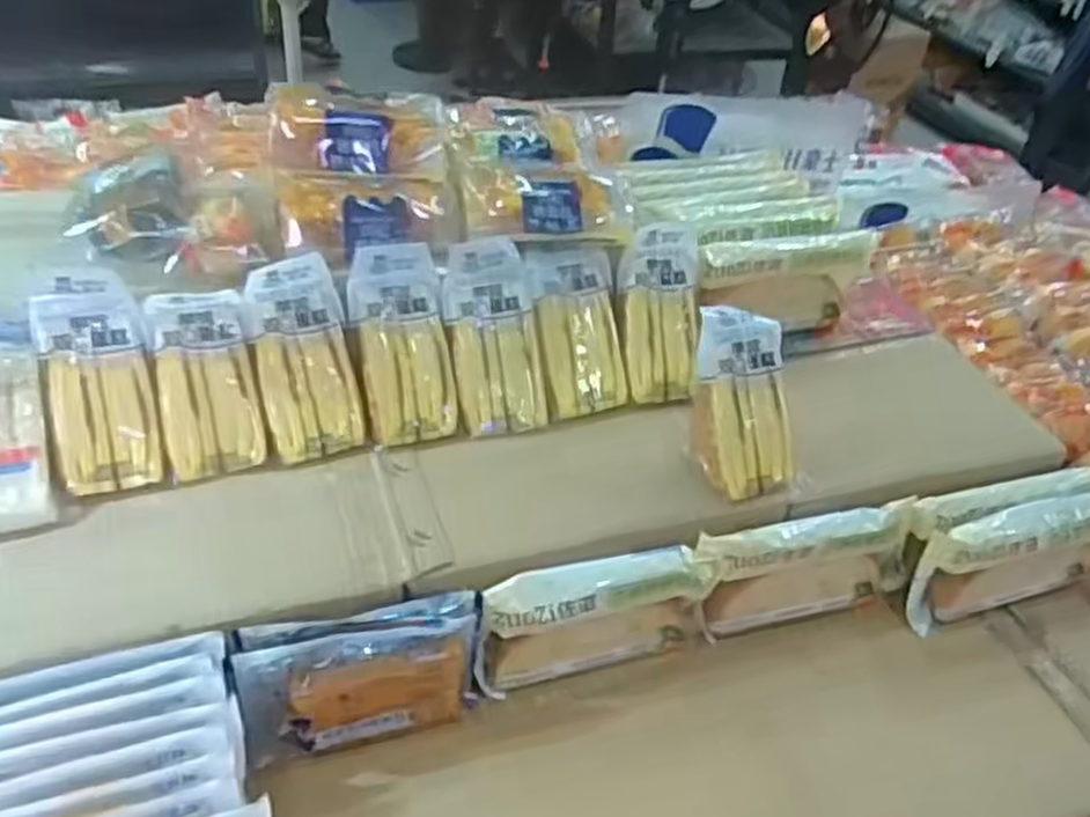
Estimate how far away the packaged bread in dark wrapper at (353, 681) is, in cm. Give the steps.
Endpoints: (240, 711), (471, 667)
Real size ≈ 14.8 cm
Size in the image = √((471 - 240)² + (711 - 667)²) = 235 px
Focal length ≈ 930 px
Depth = focal length · real size / size in the image = 930 · 14.8 / 235 = 58.6 cm
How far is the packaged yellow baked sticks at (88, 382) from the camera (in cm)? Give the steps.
Endpoints: (73, 268), (117, 492)
Real size ≈ 15.3 cm
Size in the image = √((117 - 73)² + (492 - 268)²) = 228 px
Depth = focal length · real size / size in the image = 930 · 15.3 / 228 = 62.4 cm
